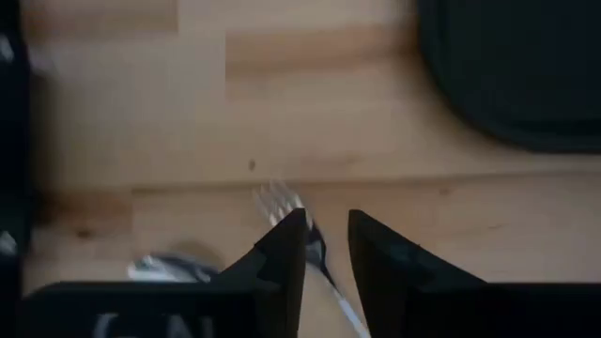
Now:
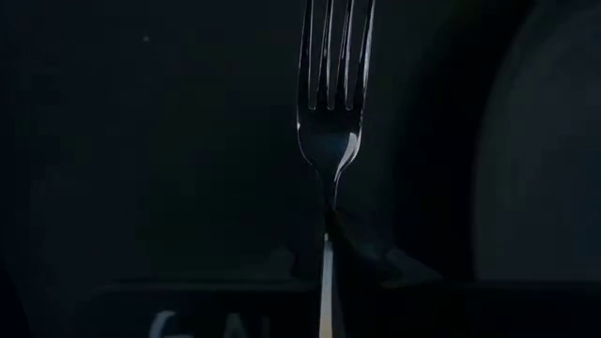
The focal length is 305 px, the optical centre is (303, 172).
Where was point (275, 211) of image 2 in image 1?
out of view
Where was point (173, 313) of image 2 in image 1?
on the gripper
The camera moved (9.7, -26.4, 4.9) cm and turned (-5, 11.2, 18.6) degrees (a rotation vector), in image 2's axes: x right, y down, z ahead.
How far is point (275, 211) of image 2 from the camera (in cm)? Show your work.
Match in image 1: out of view, so can't triangulate
Depth by eye ~ 13.1 cm
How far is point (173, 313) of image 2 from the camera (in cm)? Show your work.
Match in image 1: it moves with the camera, so can't triangulate
Depth by eye ~ 3.4 cm
